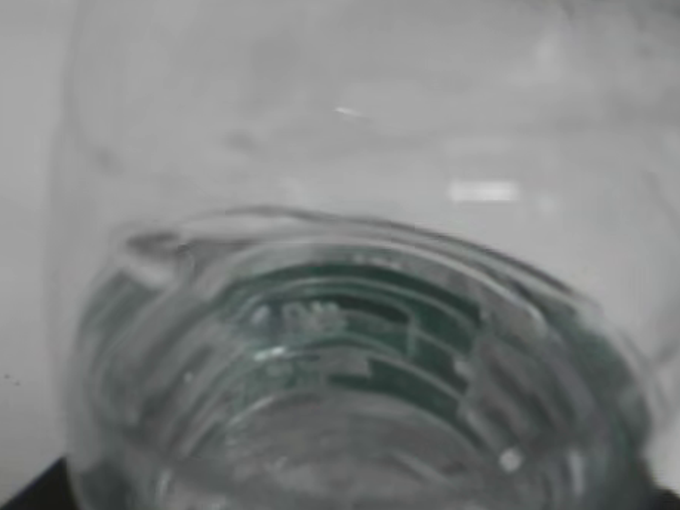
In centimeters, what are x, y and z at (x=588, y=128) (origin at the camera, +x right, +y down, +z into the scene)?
(11.9, -6.1, 35.1)

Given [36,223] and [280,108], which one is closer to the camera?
[36,223]

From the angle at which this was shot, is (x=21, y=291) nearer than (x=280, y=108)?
Yes

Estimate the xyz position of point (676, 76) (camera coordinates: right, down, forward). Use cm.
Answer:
(18.7, -10.0, 41.0)

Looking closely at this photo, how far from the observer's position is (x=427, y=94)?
0.365m

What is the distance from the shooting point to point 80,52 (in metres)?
0.380

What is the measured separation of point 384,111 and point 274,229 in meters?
0.113

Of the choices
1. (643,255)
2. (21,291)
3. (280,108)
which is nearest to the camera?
(21,291)

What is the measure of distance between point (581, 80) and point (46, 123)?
271mm

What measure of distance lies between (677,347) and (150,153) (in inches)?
8.18

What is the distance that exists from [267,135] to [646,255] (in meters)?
0.161

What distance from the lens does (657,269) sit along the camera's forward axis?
0.870ft

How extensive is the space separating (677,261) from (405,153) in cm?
11.6

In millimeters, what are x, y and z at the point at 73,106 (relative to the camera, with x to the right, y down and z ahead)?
(-123, -69, 331)

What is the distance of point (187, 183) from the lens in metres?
0.284

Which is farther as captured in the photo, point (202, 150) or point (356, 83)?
point (356, 83)

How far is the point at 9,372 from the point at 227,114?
0.171 m

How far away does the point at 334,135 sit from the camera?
12.82 inches

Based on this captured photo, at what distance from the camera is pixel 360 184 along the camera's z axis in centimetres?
29.5

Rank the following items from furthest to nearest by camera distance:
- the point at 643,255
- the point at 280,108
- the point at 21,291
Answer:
1. the point at 280,108
2. the point at 643,255
3. the point at 21,291

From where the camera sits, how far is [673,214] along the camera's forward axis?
0.296 meters

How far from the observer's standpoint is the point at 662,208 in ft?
0.982

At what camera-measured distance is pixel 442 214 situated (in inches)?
11.16
